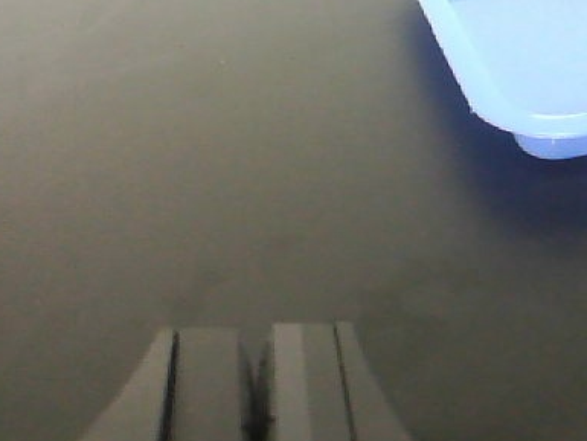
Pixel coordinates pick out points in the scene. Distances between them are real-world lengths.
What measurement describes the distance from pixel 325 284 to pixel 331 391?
0.205 meters

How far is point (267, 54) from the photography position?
1.495ft

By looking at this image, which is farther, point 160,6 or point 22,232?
point 160,6

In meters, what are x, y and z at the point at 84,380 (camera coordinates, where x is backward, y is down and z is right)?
(-0.284, 0.061, -0.079)

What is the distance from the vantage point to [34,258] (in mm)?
343

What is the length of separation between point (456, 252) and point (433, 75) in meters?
0.137

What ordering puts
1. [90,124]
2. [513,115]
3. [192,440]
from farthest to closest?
[90,124]
[513,115]
[192,440]

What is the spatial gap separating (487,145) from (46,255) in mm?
209

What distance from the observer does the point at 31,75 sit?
48.8 centimetres

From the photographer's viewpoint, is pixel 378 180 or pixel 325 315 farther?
pixel 378 180

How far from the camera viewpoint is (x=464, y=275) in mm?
292

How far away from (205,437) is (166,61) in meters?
0.408

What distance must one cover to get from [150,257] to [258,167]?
73 millimetres

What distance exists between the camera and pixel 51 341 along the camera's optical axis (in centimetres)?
30.2

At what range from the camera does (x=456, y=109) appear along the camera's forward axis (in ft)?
1.233

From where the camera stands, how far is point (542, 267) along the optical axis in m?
0.288

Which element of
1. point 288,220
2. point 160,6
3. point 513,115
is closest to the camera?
point 513,115

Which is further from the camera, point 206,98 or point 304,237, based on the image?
point 206,98

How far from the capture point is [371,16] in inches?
18.42

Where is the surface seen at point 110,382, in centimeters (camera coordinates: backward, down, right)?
(-28.1, 6.0, -6.8)

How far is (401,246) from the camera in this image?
309 mm

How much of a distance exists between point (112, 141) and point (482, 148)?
19.7 centimetres

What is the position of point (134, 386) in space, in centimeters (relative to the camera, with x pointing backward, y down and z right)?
(-9.6, 2.1, -2.0)
